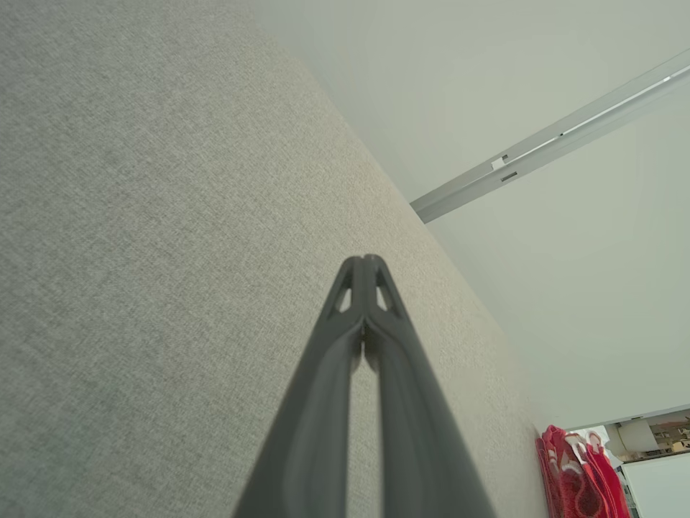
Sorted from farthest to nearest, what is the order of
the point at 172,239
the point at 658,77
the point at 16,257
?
the point at 658,77, the point at 172,239, the point at 16,257

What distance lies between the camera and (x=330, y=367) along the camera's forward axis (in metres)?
0.067

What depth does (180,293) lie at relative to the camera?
0.579ft

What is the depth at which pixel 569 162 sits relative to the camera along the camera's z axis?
2.360 feet

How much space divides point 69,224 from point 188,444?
0.365ft

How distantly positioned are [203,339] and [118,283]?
47mm

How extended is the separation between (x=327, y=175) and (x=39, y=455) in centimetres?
27.0

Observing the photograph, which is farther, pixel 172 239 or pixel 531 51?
pixel 531 51

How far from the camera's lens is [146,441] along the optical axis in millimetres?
148

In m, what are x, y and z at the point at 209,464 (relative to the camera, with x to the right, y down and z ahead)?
(-0.063, 0.096, 0.163)

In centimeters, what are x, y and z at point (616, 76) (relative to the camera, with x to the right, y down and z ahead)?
(49.3, -33.1, 60.3)

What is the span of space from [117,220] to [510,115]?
0.731 m

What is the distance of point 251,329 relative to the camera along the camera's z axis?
20.0 centimetres

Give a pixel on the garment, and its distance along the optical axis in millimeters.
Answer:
[577, 471], 431 millimeters

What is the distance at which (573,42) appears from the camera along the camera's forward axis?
585mm

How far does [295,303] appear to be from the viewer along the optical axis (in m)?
0.232

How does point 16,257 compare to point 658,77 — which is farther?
point 658,77

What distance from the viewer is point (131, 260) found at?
0.537ft
